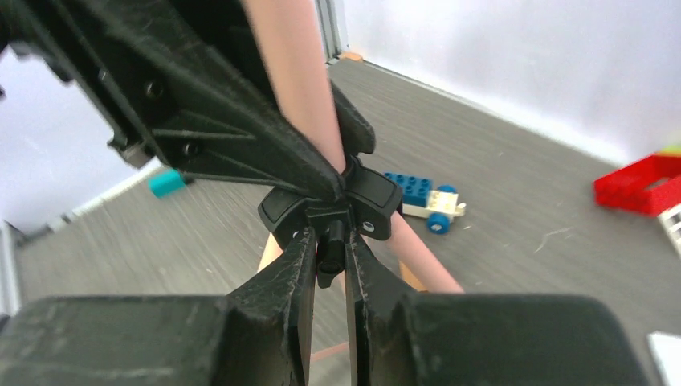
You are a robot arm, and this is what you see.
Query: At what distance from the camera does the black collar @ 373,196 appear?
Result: That's 14.0 centimeters.
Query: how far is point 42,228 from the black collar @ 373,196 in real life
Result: 72.0 centimeters
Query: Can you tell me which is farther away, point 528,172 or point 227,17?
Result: Looks like point 528,172.
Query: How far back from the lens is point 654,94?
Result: Roughly 41.4 centimeters.
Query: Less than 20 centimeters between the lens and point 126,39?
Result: yes
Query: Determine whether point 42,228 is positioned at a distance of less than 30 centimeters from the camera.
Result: no
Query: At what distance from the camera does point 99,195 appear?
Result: Estimated at 65.9 centimeters.
